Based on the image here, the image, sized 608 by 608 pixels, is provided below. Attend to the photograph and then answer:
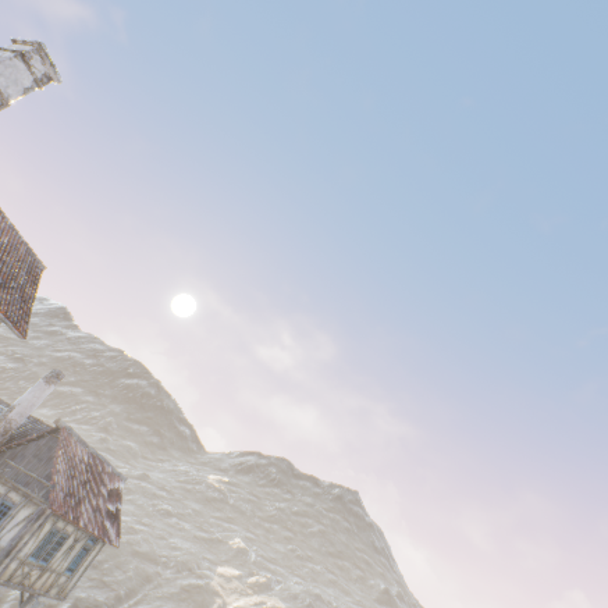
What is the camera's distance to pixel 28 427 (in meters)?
25.1

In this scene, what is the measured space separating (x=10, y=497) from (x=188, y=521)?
211 feet

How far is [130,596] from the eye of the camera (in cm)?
4847

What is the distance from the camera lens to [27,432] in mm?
24753

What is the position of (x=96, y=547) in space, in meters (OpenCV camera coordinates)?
(-10.54, 12.71, 24.27)

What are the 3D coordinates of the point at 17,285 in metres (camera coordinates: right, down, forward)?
(-10.56, -0.65, 17.89)

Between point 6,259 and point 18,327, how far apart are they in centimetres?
259

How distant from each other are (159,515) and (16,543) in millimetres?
60199

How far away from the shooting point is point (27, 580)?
20.5m

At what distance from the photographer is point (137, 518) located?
224 ft

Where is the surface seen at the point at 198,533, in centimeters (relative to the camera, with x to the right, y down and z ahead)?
(-1655, 3752, 7433)

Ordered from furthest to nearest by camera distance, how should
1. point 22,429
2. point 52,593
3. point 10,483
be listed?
point 22,429
point 52,593
point 10,483

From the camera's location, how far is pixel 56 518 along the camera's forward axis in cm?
2072

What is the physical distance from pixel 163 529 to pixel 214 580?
43.6 ft

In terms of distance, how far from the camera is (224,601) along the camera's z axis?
56.1 m

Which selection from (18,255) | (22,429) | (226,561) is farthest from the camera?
(226,561)

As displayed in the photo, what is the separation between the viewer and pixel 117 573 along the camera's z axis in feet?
167

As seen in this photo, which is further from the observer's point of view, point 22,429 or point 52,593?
point 22,429

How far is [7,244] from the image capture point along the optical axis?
58.6 feet

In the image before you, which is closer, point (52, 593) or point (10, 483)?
point (10, 483)

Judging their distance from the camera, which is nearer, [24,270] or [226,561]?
[24,270]

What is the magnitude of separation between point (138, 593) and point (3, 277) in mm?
46286

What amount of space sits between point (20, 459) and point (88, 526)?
450cm
